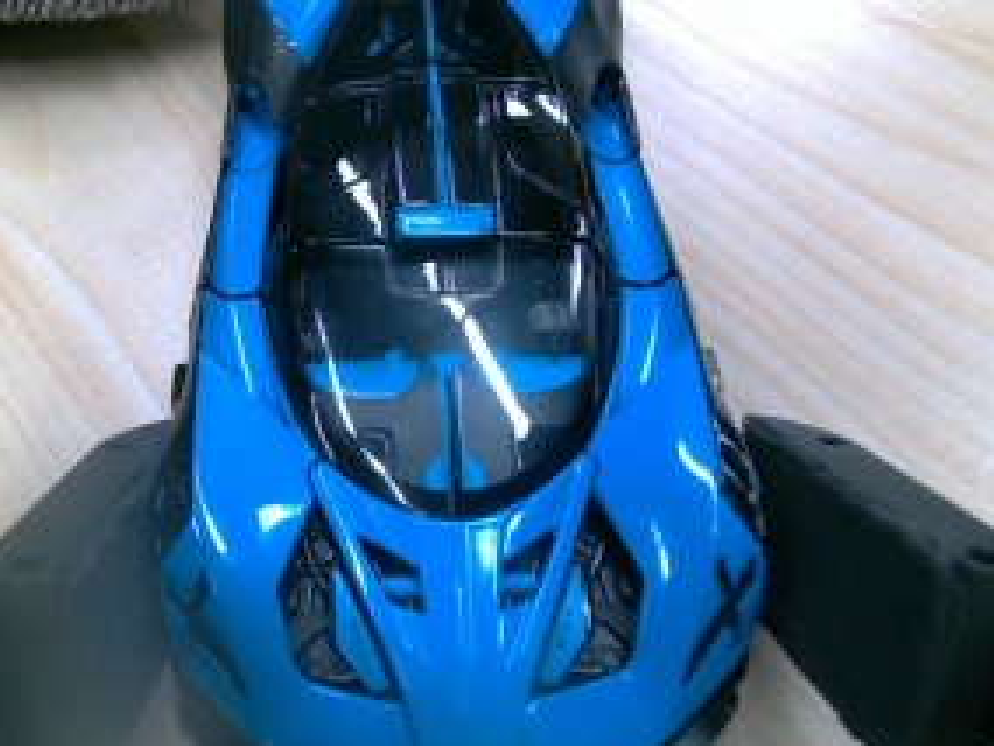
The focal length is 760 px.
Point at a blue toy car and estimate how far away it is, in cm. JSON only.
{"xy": [463, 569], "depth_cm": 6.9}
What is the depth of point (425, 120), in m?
0.086
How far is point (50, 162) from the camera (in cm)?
14.5
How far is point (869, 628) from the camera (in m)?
0.069
